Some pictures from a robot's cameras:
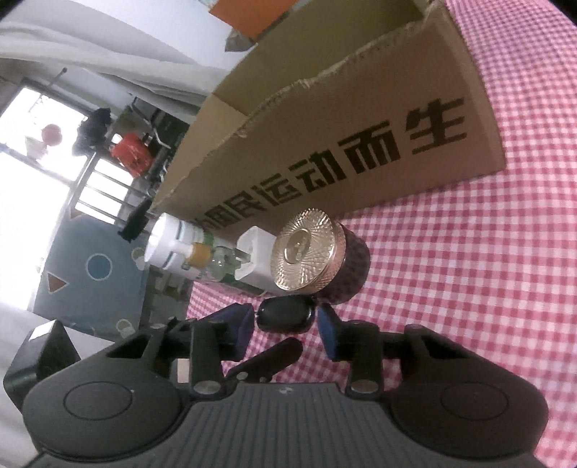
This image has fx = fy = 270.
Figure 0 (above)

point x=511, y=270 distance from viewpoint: 0.102 m
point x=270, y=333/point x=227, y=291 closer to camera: Point x=270, y=333
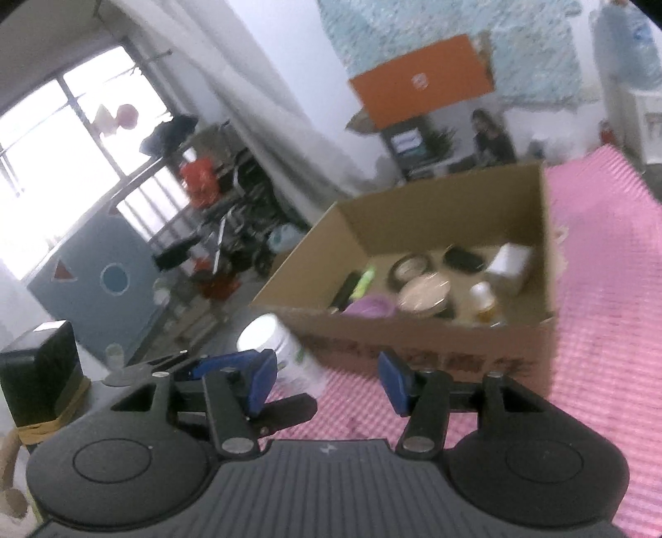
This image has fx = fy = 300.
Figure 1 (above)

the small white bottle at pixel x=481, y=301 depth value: 0.210 m
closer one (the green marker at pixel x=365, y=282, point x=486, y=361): Point x=486, y=361
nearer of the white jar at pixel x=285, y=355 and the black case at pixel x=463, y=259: The white jar
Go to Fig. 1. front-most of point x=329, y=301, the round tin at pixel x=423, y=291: The round tin at pixel x=423, y=291
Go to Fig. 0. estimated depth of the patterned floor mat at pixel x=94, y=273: 1.667 m
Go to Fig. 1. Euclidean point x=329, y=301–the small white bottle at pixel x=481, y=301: 0.254 m
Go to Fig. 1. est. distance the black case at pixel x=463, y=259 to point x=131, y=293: 2.112 m
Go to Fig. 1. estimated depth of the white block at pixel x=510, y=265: 0.290 m
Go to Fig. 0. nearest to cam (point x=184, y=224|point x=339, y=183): Point x=339, y=183
